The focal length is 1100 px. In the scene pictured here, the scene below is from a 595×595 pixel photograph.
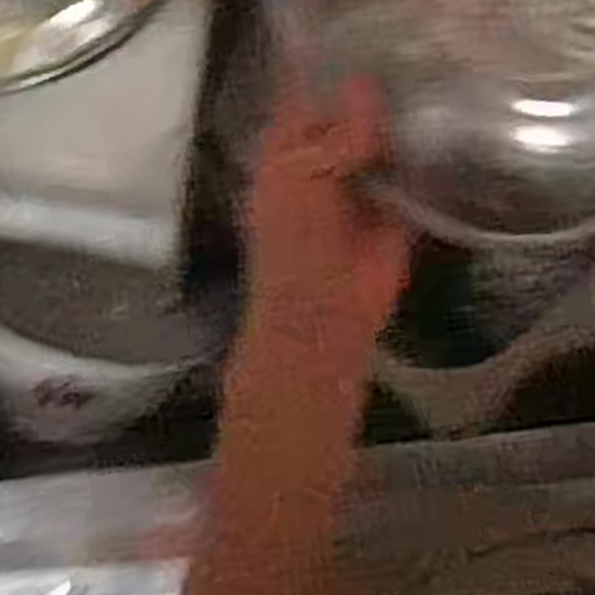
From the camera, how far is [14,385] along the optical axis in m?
0.648

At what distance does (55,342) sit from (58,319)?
0.014m

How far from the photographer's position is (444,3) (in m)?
0.424

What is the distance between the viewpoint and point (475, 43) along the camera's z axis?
1.387ft

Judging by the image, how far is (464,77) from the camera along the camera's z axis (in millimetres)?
428

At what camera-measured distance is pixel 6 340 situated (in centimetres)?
64.6

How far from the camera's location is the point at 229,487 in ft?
1.496

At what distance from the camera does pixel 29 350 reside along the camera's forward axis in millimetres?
649

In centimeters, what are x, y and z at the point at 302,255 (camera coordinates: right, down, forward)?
(0.2, -1.7, 44.5)

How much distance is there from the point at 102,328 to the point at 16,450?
0.285ft

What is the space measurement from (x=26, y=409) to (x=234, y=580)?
241 millimetres

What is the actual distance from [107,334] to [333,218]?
0.253 meters

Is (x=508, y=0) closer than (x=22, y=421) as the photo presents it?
Yes

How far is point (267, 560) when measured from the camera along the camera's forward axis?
1.504 ft

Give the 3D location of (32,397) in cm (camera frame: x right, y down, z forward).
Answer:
(-15.5, 5.8, 65.1)

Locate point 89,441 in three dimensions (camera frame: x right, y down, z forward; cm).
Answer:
(-12.4, 8.6, 66.4)

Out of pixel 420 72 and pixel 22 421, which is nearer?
pixel 420 72

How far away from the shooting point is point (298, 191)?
1.452 ft

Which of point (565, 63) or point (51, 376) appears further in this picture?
point (51, 376)

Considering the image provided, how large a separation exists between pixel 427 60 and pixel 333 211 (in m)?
0.072
